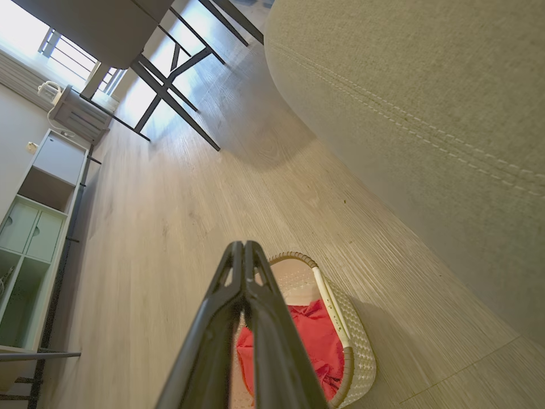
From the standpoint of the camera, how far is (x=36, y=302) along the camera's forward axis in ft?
4.664

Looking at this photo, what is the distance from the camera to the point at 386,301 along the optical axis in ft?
1.568

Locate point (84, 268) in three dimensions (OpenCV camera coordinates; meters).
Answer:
(-1.154, 0.395, 1.607)

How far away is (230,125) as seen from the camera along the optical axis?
1.114 meters

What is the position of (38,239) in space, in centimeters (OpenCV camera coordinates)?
(-140.2, 21.1, 152.8)

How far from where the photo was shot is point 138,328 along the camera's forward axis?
934 mm

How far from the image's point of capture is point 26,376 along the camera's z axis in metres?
1.439

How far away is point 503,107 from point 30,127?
343.5 cm

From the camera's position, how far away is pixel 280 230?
693 millimetres

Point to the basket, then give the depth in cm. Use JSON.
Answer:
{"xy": [356, 347], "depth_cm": 35.2}

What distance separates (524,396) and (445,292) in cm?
13.8

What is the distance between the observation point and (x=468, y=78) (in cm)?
18.3

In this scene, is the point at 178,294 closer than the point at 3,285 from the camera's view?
Yes

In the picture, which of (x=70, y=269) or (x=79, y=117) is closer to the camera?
(x=70, y=269)

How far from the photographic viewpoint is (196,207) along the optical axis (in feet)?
3.328

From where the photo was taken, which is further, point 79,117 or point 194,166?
point 79,117

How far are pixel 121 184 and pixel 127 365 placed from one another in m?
1.268

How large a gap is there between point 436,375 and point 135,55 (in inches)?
41.95
